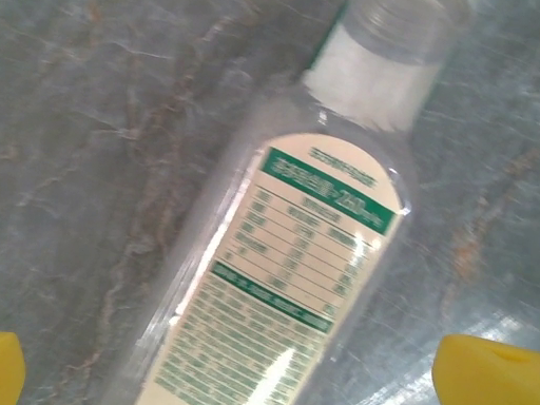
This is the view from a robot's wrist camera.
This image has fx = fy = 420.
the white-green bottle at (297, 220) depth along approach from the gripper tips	29 millimeters
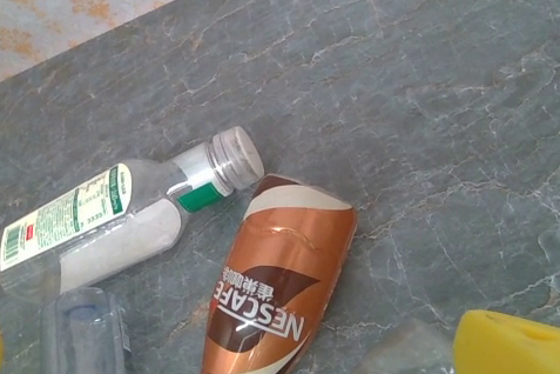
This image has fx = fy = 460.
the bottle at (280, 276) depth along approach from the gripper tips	107 millimeters
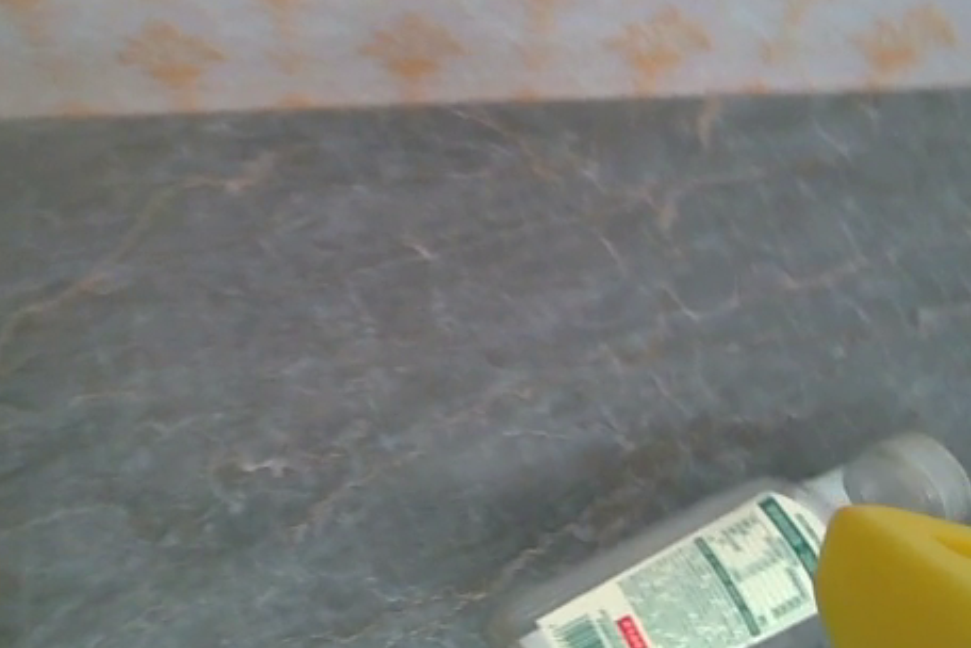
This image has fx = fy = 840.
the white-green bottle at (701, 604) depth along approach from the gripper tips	145 millimeters
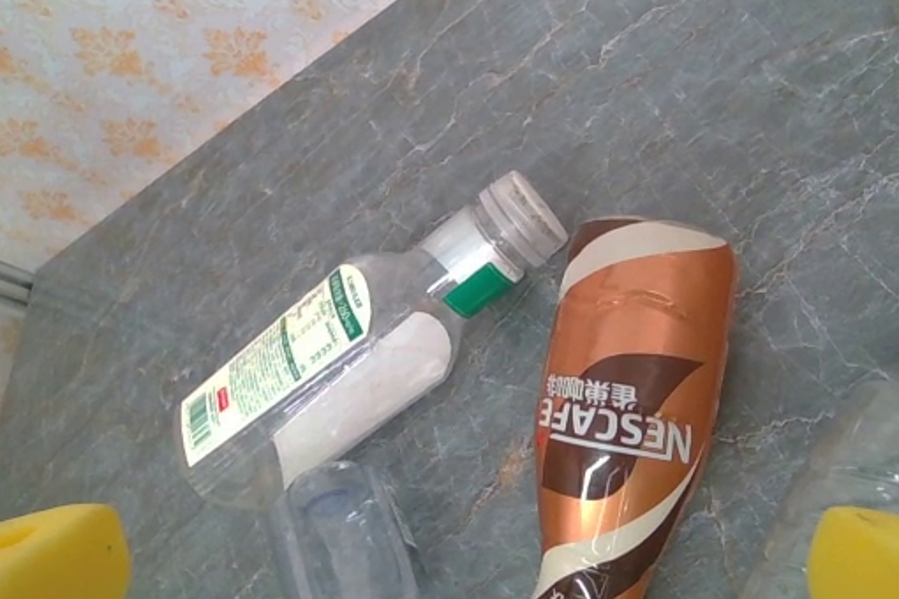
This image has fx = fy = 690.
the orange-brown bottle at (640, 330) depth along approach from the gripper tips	116 millimeters
